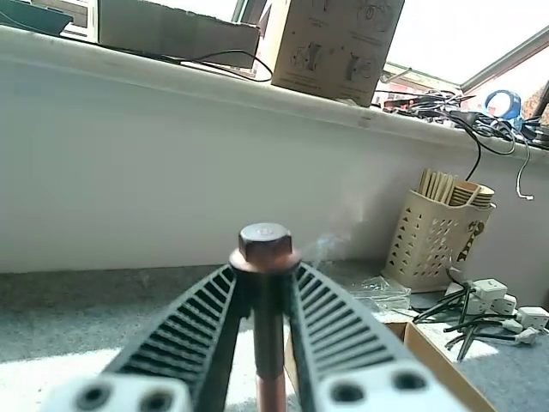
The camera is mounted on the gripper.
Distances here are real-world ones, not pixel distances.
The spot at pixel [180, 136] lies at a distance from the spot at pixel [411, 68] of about 116.4 cm.
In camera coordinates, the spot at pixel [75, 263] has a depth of 48.3 cm.
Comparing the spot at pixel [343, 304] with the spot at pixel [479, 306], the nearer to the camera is the spot at pixel [343, 304].
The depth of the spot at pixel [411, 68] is 138.8 cm.
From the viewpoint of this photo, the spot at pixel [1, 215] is 42.6 cm away.
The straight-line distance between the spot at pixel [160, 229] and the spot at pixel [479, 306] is 48.6 cm.
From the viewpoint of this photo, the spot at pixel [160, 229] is 51.8 cm away.
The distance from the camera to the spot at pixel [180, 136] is 48.3 cm.
